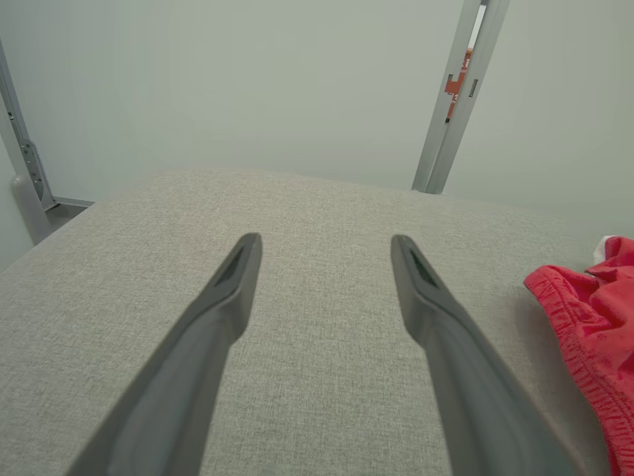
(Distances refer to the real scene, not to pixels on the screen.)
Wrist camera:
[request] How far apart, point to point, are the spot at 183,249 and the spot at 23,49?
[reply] 30.1 in
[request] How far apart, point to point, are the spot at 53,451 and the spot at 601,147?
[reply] 38.3 in
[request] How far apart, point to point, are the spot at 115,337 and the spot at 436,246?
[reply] 11.5 in
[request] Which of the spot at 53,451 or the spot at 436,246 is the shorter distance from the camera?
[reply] the spot at 53,451
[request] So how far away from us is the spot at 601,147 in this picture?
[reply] 26.7 in
